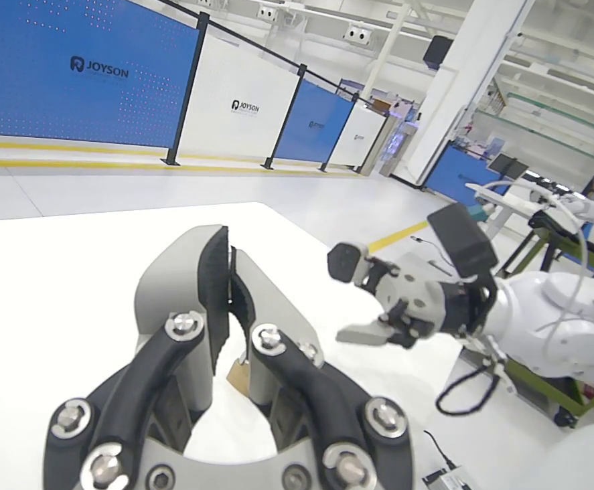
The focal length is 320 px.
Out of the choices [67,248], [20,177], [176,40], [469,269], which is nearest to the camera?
[469,269]

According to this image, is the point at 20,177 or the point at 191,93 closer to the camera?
the point at 20,177

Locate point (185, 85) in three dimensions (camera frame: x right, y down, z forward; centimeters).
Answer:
(-84.6, -122.9, 236.3)

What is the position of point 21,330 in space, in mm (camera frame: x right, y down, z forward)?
(-293, 91, 289)

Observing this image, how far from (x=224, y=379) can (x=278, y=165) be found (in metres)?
3.769

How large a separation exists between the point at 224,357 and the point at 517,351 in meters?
0.326

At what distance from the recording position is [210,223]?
0.677 meters

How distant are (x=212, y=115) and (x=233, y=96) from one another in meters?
0.257

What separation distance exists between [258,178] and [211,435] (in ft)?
9.943

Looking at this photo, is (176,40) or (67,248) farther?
(176,40)

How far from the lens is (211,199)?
7.562 feet

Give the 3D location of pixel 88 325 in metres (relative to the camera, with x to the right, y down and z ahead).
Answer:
(-0.242, 0.094, 0.334)

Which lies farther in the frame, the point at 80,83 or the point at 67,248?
the point at 80,83

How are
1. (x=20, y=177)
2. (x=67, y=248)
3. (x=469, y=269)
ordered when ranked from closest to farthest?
(x=469, y=269), (x=67, y=248), (x=20, y=177)

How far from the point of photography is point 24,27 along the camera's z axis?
139.5 centimetres

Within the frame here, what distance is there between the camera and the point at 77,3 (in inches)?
60.68

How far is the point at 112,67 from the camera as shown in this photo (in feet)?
6.124

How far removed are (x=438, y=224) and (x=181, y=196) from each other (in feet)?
6.740

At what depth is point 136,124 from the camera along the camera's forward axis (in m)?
2.206

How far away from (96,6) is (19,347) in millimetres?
2167

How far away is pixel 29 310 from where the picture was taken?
12.27 inches

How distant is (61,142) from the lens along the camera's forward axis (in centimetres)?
187.1

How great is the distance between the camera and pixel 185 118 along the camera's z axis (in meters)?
2.546
